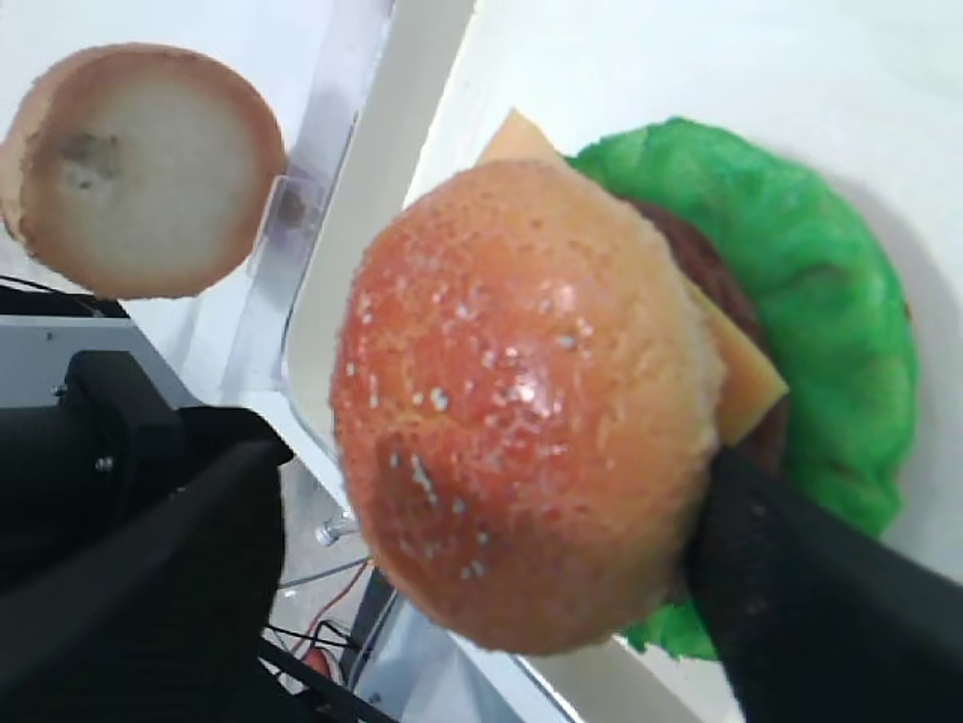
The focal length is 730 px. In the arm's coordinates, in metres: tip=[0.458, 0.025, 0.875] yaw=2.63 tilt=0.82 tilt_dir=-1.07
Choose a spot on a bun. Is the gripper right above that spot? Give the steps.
Bun: at (142, 158)
Spot straight below the gripper: (483, 489)
Offset right in the image: about -0.173 m
Offset up in the image: about 0.088 m
Image right, in the arm's axes = (cos(yaw), sin(yaw)) = (cos(2.63), sin(2.63)) = (-0.872, 0.490)
Image up, in the arm's axes = (-sin(yaw), cos(yaw)) = (-0.490, -0.872)
Move = offset right * image right + offset up * image up = -0.173 * (-0.872, 0.490) + 0.088 * (-0.490, -0.872) = (0.108, -0.162) m
Target = tip + move = (0.458, 0.025) + (0.108, -0.162) = (0.566, -0.137) m
Length of the move = sqrt(0.108^2 + (-0.162)^2) = 0.195 m
Lined up (within 0.02 m)? 0.195 >= 0.02, so no
